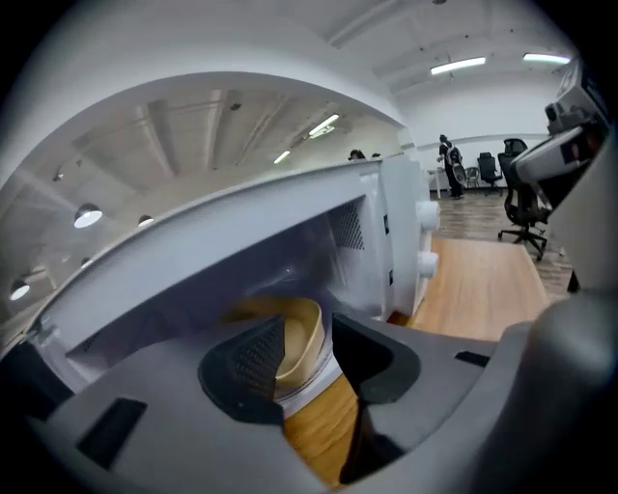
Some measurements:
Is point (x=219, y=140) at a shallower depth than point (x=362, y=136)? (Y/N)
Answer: Y
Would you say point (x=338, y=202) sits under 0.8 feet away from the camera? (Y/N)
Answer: Y
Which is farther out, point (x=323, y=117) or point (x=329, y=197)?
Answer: point (x=323, y=117)
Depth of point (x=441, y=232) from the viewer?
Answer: 5.8 feet
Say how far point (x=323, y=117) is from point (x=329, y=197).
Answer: 16.4 feet
